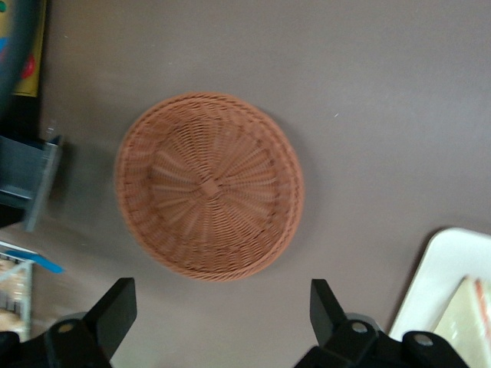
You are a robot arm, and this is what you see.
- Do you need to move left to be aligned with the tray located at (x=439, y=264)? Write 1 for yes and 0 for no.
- 0
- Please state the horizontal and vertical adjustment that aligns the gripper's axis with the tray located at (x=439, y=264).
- right: 313 mm; down: 116 mm
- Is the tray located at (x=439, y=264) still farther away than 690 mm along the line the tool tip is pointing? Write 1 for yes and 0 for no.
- 0
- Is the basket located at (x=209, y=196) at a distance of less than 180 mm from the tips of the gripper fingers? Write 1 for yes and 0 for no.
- 0
